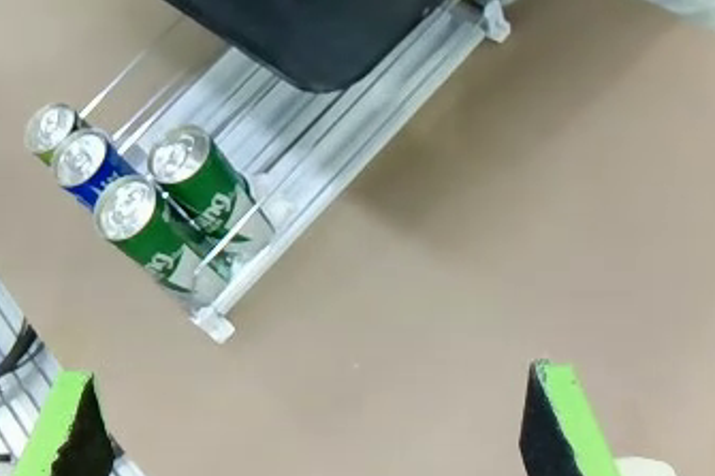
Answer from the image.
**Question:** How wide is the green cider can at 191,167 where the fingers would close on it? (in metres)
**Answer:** about 0.047 metres

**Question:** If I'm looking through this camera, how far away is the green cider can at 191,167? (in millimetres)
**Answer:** about 535 millimetres

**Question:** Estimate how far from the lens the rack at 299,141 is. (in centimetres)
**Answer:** about 69.3 centimetres

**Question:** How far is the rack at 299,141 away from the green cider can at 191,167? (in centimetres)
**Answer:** about 17.3 centimetres

